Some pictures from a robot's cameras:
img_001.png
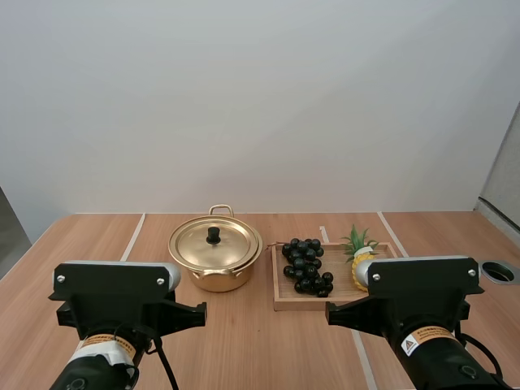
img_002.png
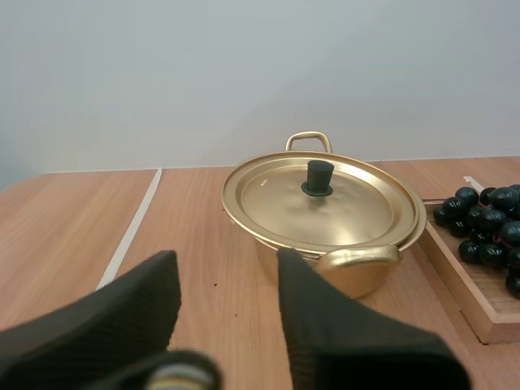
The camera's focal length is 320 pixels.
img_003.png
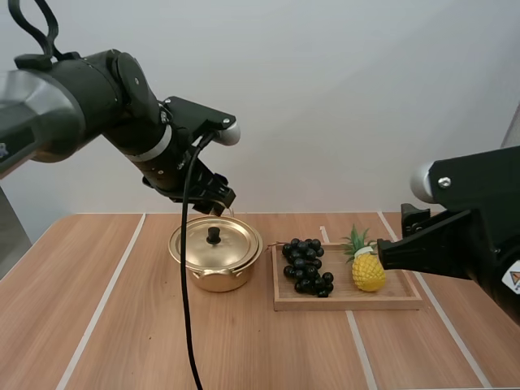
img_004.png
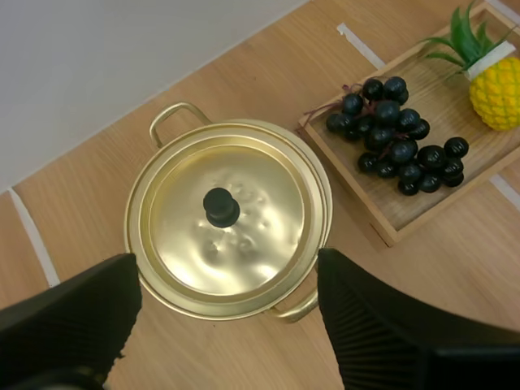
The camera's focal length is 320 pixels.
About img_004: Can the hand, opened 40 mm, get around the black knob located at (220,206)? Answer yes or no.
Yes
